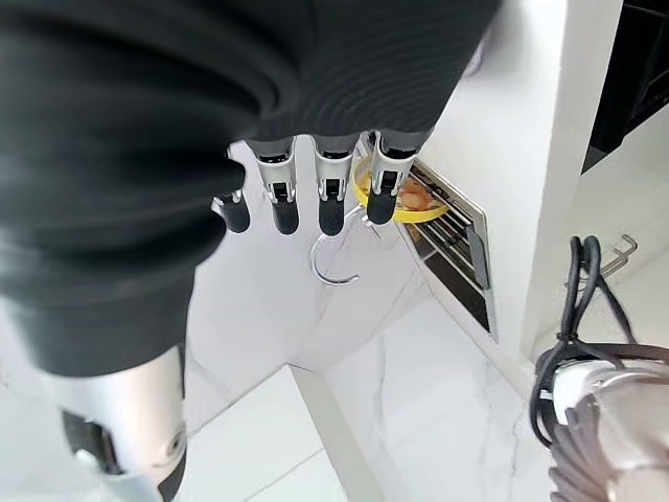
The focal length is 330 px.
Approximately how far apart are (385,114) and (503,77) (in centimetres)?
25.9

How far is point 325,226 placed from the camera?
24.1cm

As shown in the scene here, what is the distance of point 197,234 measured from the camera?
0.212 feet

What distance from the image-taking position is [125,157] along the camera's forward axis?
0.04 metres

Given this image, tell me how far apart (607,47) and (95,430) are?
312mm

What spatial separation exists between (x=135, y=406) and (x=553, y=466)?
0.611 ft

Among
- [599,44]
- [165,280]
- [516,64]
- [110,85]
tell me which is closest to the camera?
[110,85]

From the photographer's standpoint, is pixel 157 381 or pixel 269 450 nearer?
pixel 157 381

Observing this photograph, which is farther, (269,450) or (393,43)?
(269,450)

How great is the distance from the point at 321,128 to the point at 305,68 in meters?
0.02

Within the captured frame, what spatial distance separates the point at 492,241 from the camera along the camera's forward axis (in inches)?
20.87

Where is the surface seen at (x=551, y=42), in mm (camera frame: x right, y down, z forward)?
(143, -139, 202)

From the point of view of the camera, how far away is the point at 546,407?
213 mm

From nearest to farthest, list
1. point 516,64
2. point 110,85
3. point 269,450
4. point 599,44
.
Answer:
point 110,85 < point 599,44 < point 516,64 < point 269,450

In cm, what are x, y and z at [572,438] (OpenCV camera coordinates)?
(11.7, 7.8, 15.3)

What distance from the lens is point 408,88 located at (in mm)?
77

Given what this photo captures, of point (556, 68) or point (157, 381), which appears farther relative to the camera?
point (556, 68)

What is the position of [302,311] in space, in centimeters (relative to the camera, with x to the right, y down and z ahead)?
(-6.1, 15.4, 119.1)

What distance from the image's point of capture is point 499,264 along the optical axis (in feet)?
1.87

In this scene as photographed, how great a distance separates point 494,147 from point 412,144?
27.8cm

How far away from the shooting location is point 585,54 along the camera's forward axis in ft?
0.67

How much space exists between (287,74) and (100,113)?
3.5 cm

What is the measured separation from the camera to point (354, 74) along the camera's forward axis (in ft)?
0.23
